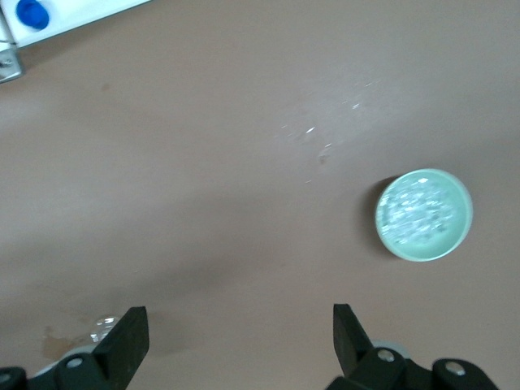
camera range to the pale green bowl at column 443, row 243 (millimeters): 470
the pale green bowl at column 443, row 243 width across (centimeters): 13.5
